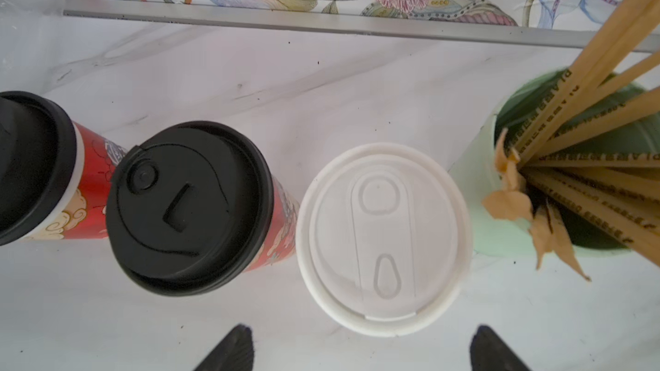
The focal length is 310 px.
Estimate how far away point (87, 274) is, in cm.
33.4
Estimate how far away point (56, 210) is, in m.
0.186
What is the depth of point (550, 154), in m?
0.233
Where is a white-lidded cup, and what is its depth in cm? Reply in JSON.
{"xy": [384, 235], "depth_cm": 14.4}
